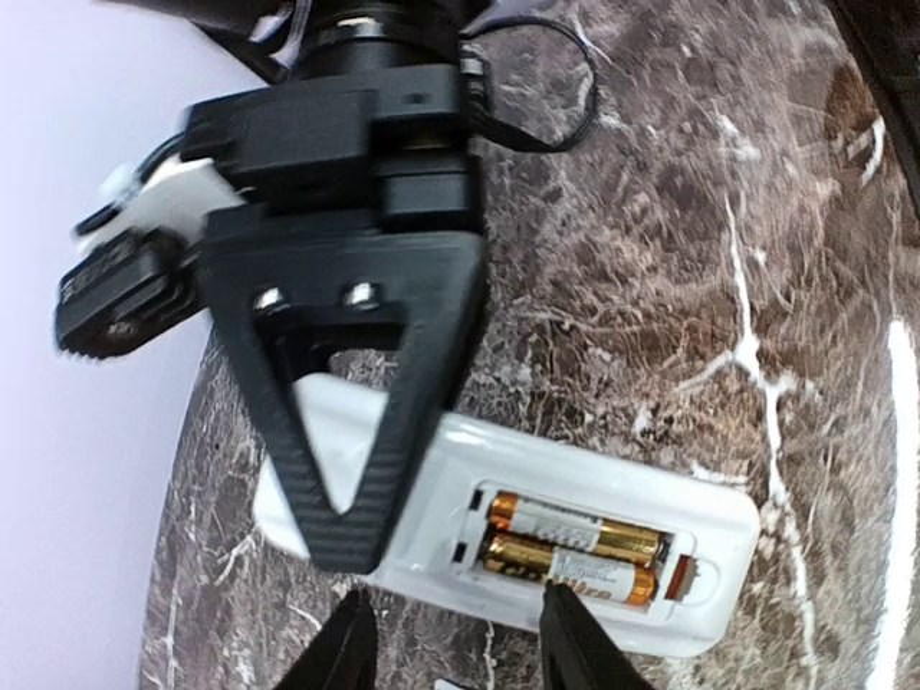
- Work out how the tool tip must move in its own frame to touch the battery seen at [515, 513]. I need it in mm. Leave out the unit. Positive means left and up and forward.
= [-13, 8, 21]
